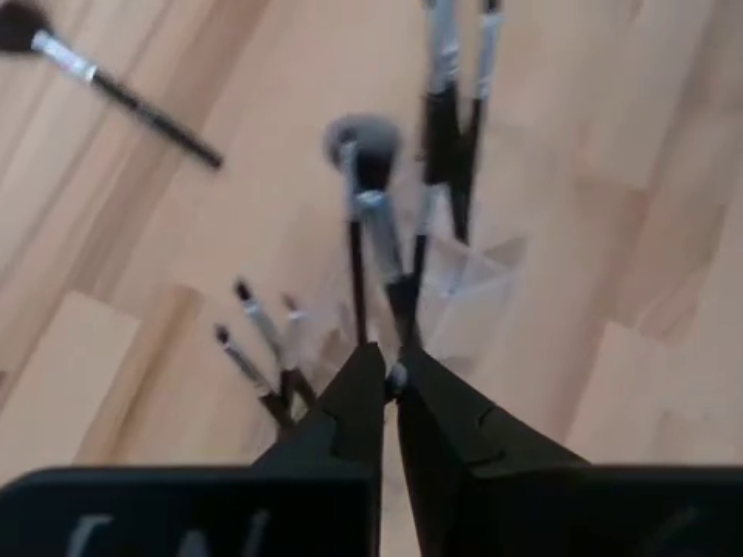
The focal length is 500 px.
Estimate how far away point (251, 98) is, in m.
0.280
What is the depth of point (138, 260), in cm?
26.4
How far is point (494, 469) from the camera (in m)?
0.058
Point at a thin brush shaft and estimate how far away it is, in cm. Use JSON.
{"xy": [146, 110], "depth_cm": 27.2}
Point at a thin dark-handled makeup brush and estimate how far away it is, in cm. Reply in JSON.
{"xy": [19, 30], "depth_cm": 27.5}
